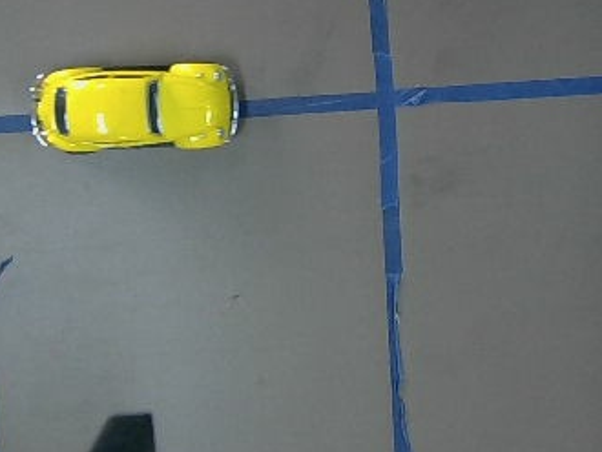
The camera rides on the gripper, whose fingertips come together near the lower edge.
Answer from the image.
tip-to-yellow beetle car seen at x=185, y=104 offset: 9.8 centimetres to the left, 4.1 centimetres up, 29.3 centimetres forward
